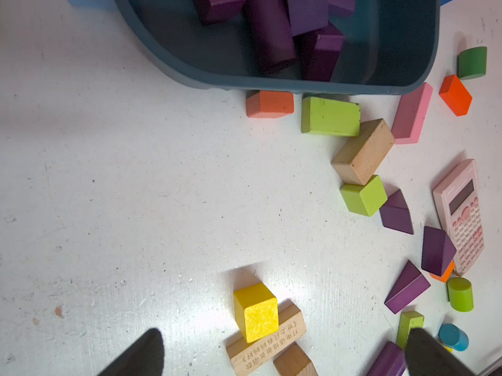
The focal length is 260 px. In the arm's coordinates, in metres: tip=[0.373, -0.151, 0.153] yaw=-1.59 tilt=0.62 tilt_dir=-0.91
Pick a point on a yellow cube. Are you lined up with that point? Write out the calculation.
Yellow cube: at (255, 302)
Where the gripper would land, going straight down: (203, 249)
Error right in the picture ~ 0.035 m
Error up in the picture ~ -0.040 m
Picture right, in the arm's axes = (cos(yaw), sin(yaw)) = (cos(-1.59), sin(-1.59)) = (-0.019, -1.000)
Picture up, in the arm's axes = (-sin(yaw), cos(yaw)) = (1.000, -0.019)
Move = error right * picture right + error up * picture up = 0.035 * (-0.019, -1.000) + (-0.040) * (1.000, -0.019) = (-0.041, -0.034) m
Target = tip + move = (0.373, -0.151) + (-0.041, -0.034) = (0.332, -0.185) m
Length of the move = sqrt((-0.041)**2 + (-0.034)**2) = 0.053 m
Lined up (within 0.02 m)? 0.053 >= 0.02, so no
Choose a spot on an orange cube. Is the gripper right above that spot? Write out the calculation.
Orange cube: at (271, 104)
Where the gripper would land, going straight down: (203, 249)
Error right in the picture ~ 0.046 m
Error up in the picture ~ 0.106 m
Picture right, in the arm's axes = (cos(yaw), sin(yaw)) = (cos(-1.59), sin(-1.59)) = (-0.019, -1.000)
Picture up, in the arm's axes = (-sin(yaw), cos(yaw)) = (1.000, -0.019)
Move = error right * picture right + error up * picture up = 0.046 * (-0.019, -1.000) + 0.106 * (1.000, -0.019) = (0.105, -0.048) m
Target = tip + move = (0.373, -0.151) + (0.105, -0.048) = (0.478, -0.199) m
Length of the move = sqrt(0.105**2 + (-0.048)**2) = 0.115 m
Lined up (within 0.02 m)? 0.115 >= 0.02, so no
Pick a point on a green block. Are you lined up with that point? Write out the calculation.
Green block: at (330, 117)
Where the gripper would land, going straight down: (203, 249)
Error right in the picture ~ 0.114 m
Error up in the picture ~ 0.105 m
Picture right, in the arm's axes = (cos(yaw), sin(yaw)) = (cos(-1.59), sin(-1.59)) = (-0.019, -1.000)
Picture up, in the arm's axes = (-sin(yaw), cos(yaw)) = (1.000, -0.019)
Move = error right * picture right + error up * picture up = 0.114 * (-0.019, -1.000) + 0.105 * (1.000, -0.019) = (0.103, -0.116) m
Target = tip + move = (0.373, -0.151) + (0.103, -0.116) = (0.476, -0.267) m
Length of the move = sqrt(0.103**2 + (-0.116)**2) = 0.155 m
Lined up (within 0.02 m)? 0.155 >= 0.02, so no
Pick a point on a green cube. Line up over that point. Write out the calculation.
Green cube: at (473, 57)
Where the gripper would land, going straight down: (203, 249)
Error right in the picture ~ 0.329 m
Error up in the picture ~ 0.190 m
Picture right, in the arm's axes = (cos(yaw), sin(yaw)) = (cos(-1.59), sin(-1.59)) = (-0.019, -1.000)
Picture up, in the arm's axes = (-sin(yaw), cos(yaw)) = (1.000, -0.019)
Move = error right * picture right + error up * picture up = 0.329 * (-0.019, -1.000) + 0.190 * (1.000, -0.019) = (0.184, -0.333) m
Target = tip + move = (0.373, -0.151) + (0.184, -0.333) = (0.557, -0.484) m
Length of the move = sqrt(0.184**2 + (-0.333)**2) = 0.380 m
Already lined up (within 0.02 m)? 0.380 >= 0.02, so no
